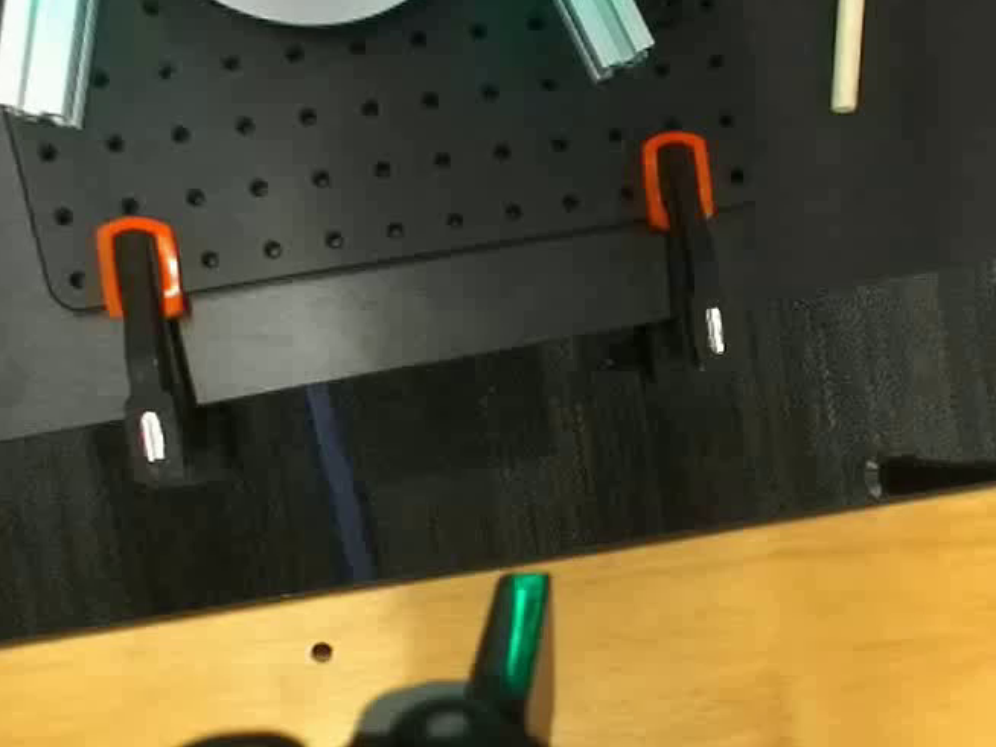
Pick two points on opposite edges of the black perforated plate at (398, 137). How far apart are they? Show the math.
Actual size: about 30.7 cm
Opposite edges: (14, 142), (740, 31)
Apparent size = sqrt((740 - 14)^2 + (142 - 31)^2) = 734 px
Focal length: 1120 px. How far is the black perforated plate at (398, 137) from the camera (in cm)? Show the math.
Distance from the camera = focal length * actual size / apparent size = 1120 * 30.7 / 734 = 46.8 cm
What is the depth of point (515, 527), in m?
1.437
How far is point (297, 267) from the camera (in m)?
0.473
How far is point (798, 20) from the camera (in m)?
0.505
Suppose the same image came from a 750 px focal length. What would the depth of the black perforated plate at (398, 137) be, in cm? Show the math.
Distance from the camera = focal length * actual size / apparent size = 750 * 30.7 / 734 = 31.4 cm
